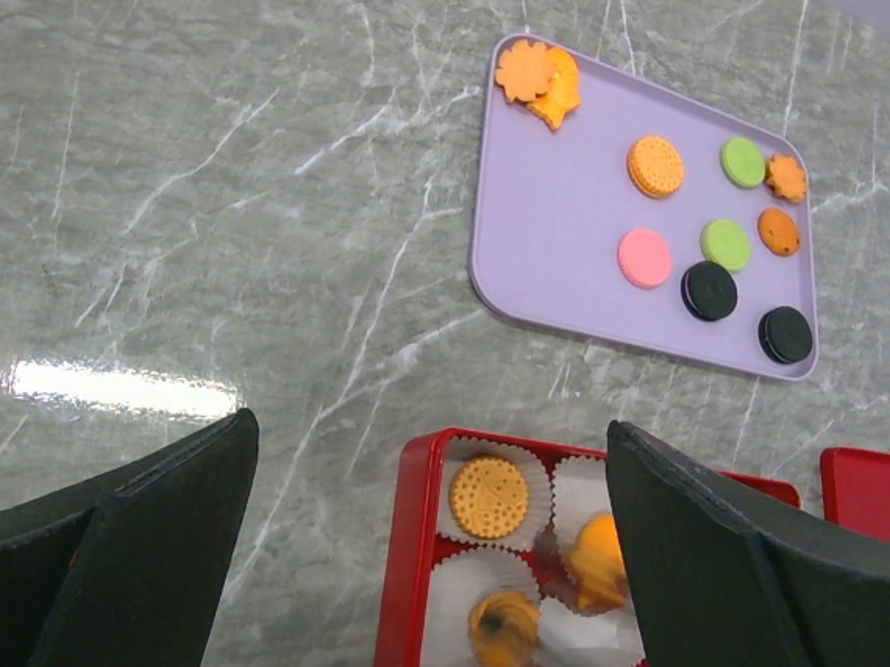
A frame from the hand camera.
Can you confirm whether the gripper is to the right of the purple tray seen at (558, 246)?
Answer:
No
Is it more than 85mm in a straight line from the gripper's fingertips to the glossy red box seen at (395, 606)?
Answer:
Yes
Which direction on screen, down or up, brings the glossy red box seen at (395, 606) to the purple tray seen at (558, 246)?
Answer:
Up
